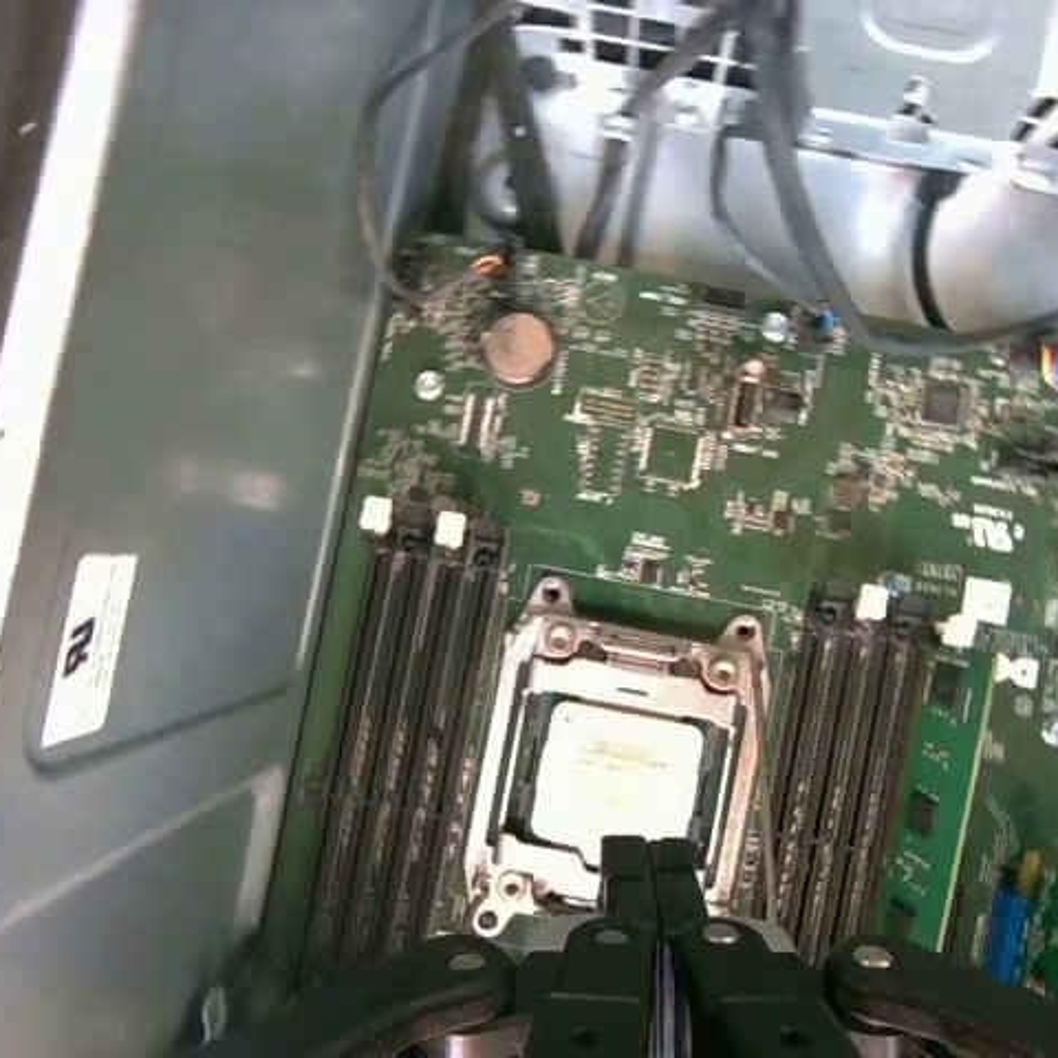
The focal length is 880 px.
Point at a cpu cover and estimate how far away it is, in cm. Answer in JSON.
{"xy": [640, 646], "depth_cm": 24.2}
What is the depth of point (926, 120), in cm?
17.1
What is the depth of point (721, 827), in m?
0.245
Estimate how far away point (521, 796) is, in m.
0.245
